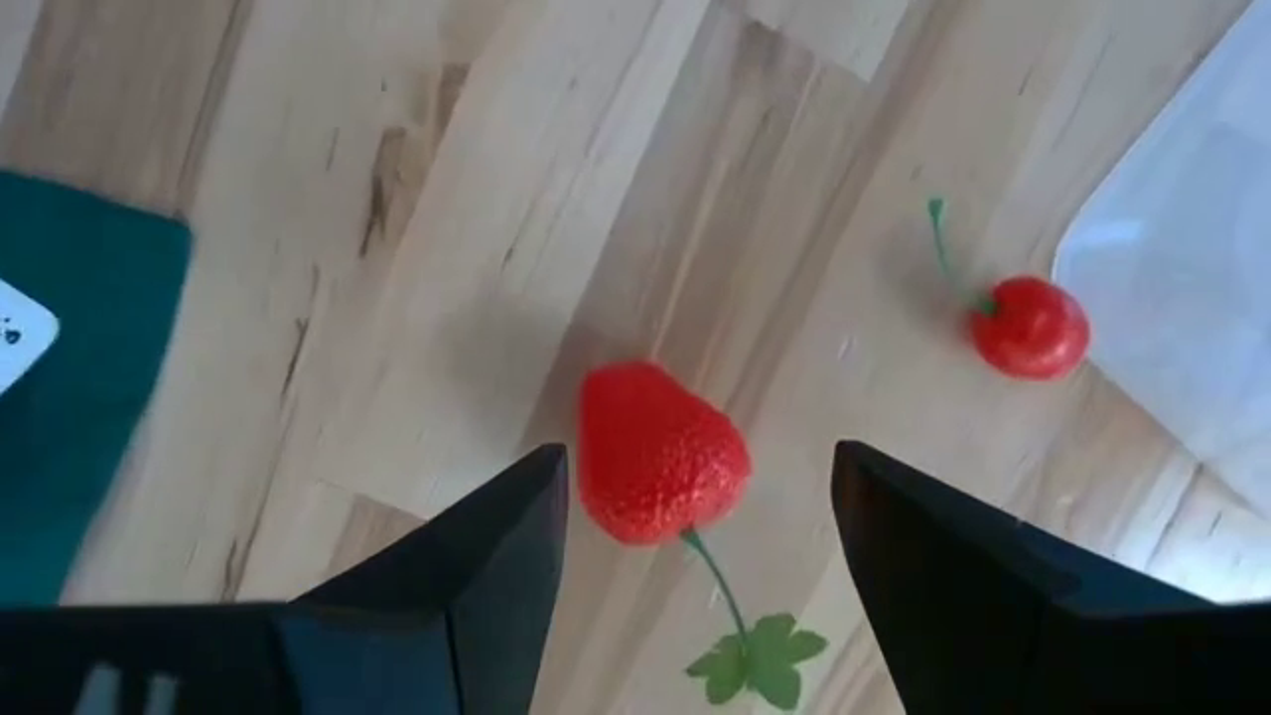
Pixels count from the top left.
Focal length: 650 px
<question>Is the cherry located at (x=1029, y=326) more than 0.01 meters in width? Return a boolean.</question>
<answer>true</answer>
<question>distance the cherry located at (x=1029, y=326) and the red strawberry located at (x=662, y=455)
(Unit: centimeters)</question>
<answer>9.5 centimeters</answer>
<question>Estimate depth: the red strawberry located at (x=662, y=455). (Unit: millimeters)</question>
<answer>132 millimeters</answer>
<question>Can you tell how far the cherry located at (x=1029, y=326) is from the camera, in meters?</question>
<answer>0.154 meters</answer>
